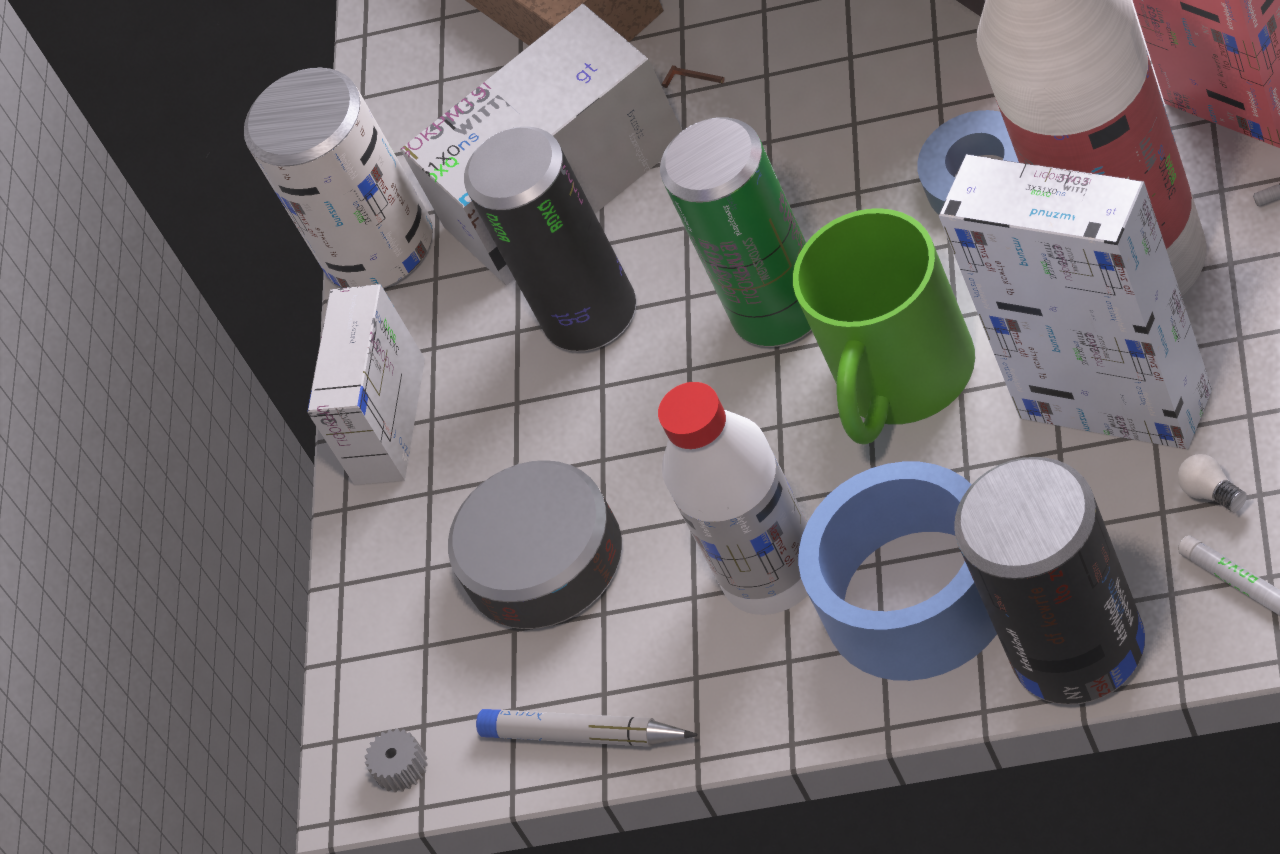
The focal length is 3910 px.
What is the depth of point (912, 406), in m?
1.979
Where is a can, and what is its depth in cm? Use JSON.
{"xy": [1050, 580], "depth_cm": 177.6}
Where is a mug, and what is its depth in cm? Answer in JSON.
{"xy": [893, 347], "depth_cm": 193.9}
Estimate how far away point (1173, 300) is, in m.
1.874
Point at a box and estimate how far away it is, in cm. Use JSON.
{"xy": [366, 384], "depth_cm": 202.8}
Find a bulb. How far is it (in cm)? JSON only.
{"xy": [1209, 482], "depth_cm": 189.2}
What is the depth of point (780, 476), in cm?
189.7
